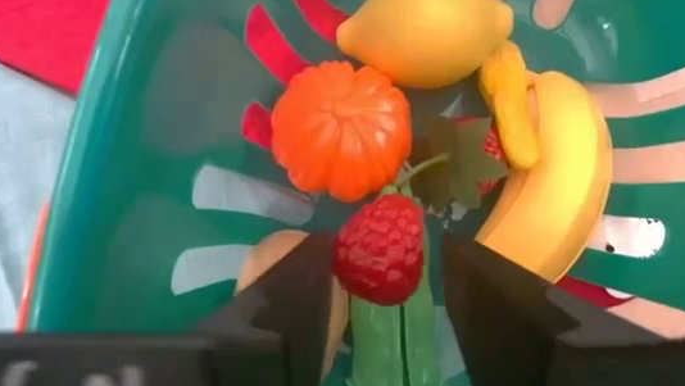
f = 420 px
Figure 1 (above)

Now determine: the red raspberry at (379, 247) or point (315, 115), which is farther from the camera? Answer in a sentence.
The farther one is point (315, 115).

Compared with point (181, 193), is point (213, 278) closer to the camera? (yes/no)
no

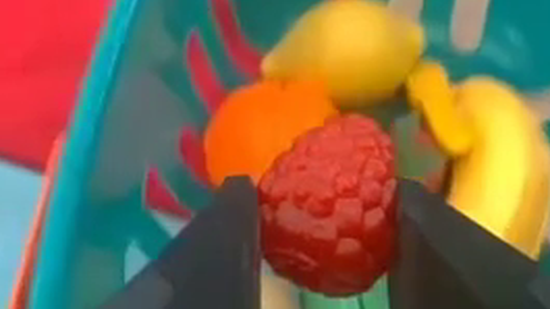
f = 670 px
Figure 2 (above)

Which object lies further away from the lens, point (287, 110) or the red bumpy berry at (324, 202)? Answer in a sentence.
I'd go with point (287, 110).

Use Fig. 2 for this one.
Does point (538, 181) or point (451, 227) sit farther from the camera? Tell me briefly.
Farther: point (538, 181)

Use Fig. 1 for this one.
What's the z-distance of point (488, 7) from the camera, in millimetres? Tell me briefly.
Close to 142 mm.

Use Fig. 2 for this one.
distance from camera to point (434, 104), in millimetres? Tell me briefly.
Roughly 247 mm from the viewpoint.

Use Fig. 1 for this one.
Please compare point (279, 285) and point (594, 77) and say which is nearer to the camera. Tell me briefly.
Point (279, 285), it seems.

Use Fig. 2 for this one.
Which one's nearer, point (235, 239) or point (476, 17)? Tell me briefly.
Going with point (235, 239).

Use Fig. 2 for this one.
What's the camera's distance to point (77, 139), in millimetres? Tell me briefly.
Approximately 165 mm.

